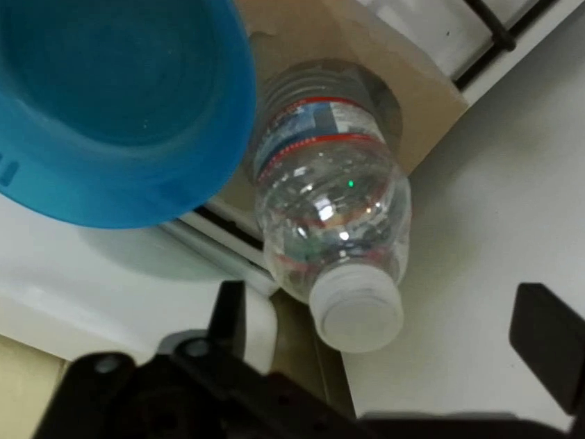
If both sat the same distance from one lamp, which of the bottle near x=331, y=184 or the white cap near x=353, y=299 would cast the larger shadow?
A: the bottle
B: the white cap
A
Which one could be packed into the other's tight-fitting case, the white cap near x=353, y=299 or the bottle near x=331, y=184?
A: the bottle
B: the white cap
B
